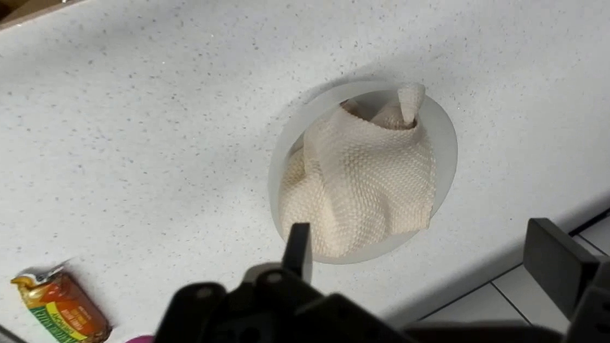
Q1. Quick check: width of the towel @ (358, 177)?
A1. 15.0 centimetres.

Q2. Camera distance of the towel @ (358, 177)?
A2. 34.2 centimetres.

